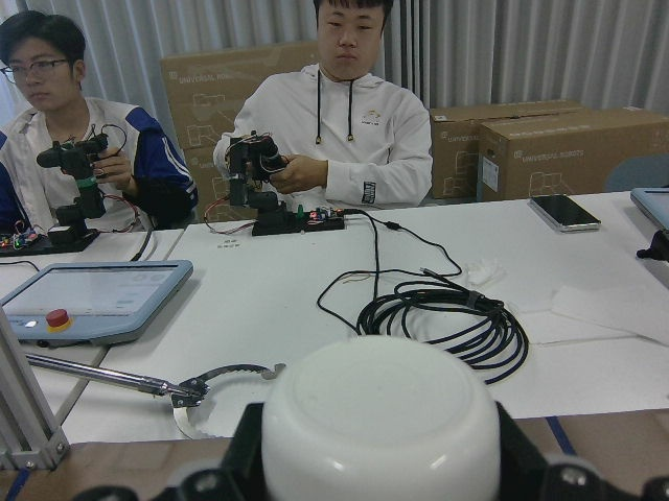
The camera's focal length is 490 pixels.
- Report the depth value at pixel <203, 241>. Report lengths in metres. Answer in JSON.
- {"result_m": 1.030}
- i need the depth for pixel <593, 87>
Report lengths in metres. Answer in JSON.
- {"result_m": 3.172}
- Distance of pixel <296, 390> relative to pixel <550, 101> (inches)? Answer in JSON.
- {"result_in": 134.4}
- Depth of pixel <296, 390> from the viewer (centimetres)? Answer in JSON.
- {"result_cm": 12.3}
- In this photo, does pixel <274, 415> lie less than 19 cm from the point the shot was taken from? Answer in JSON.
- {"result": true}
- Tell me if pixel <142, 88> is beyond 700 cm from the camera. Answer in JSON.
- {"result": false}
